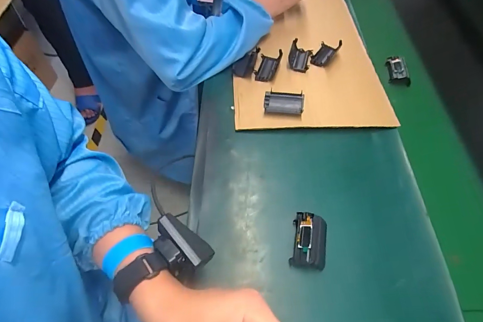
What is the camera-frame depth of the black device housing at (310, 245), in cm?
39.0
